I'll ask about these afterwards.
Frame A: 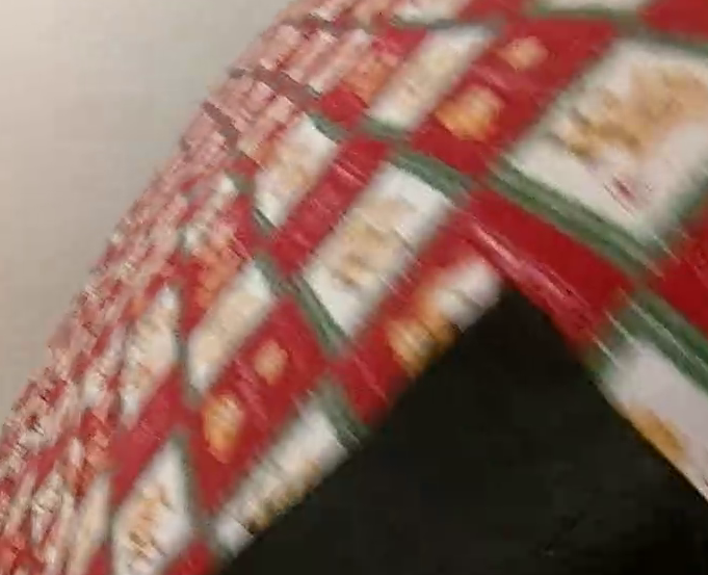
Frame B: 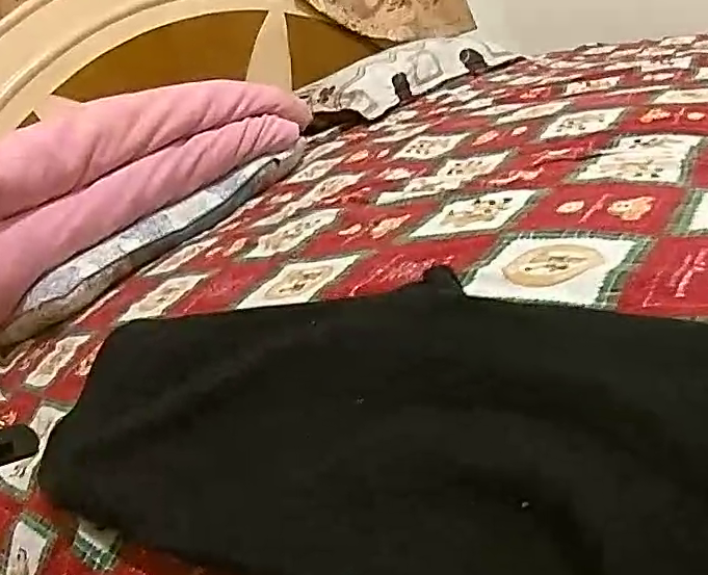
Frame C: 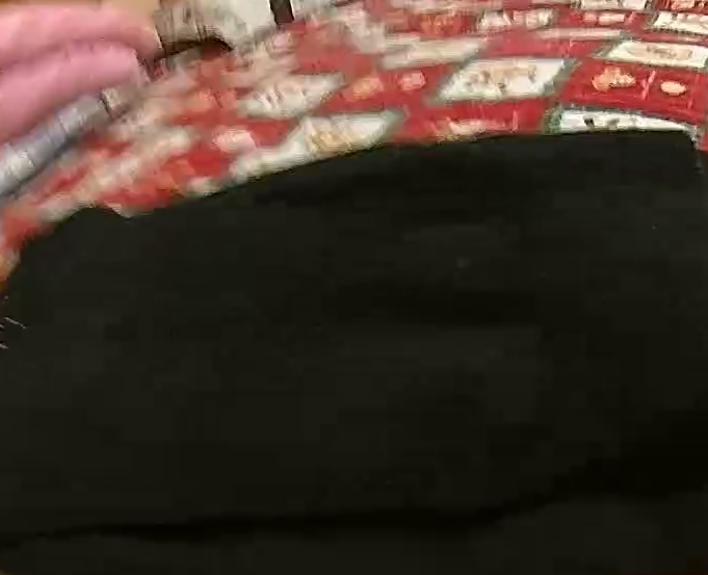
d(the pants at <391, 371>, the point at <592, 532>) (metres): 0.057
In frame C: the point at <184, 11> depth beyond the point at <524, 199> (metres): 0.817
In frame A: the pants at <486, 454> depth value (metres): 0.164
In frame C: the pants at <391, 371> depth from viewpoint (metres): 0.143
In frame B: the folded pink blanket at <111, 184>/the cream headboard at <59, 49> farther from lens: cream headboard
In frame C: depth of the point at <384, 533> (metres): 0.126
